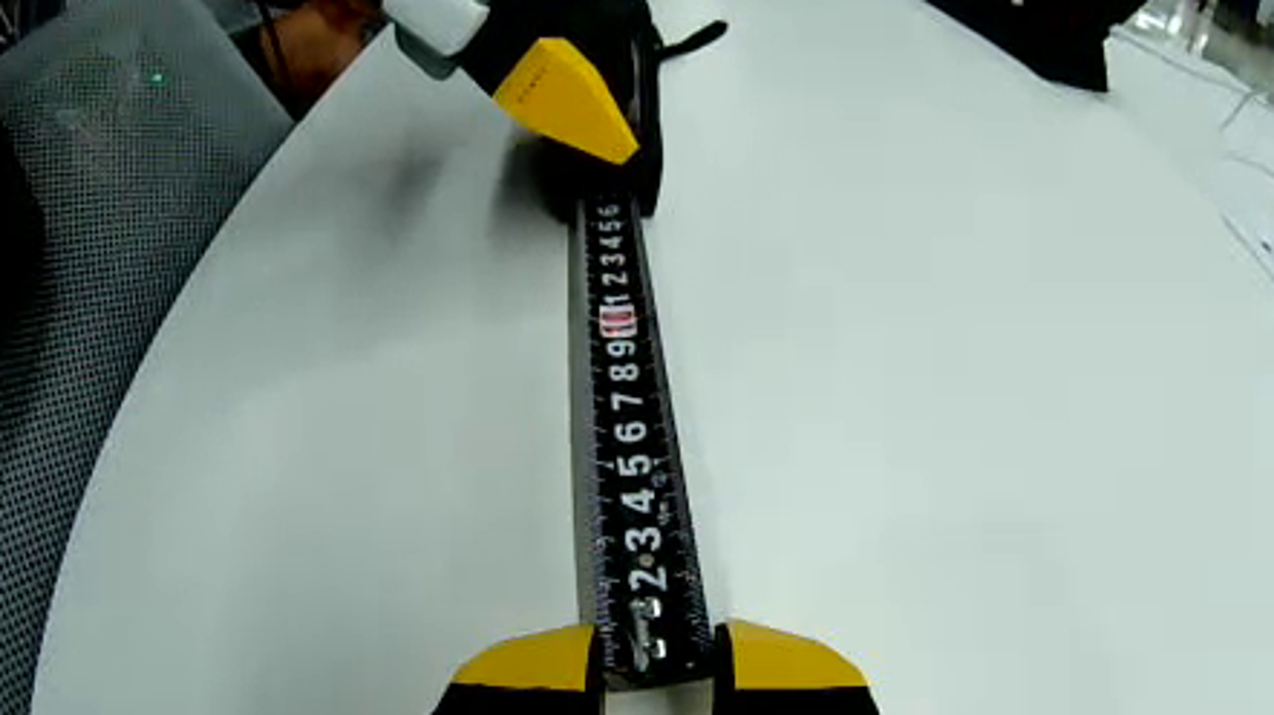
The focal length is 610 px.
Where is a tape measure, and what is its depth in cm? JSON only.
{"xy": [644, 586], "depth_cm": 11.6}
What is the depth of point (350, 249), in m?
0.226
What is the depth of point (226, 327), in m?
0.196
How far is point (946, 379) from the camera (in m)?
0.178
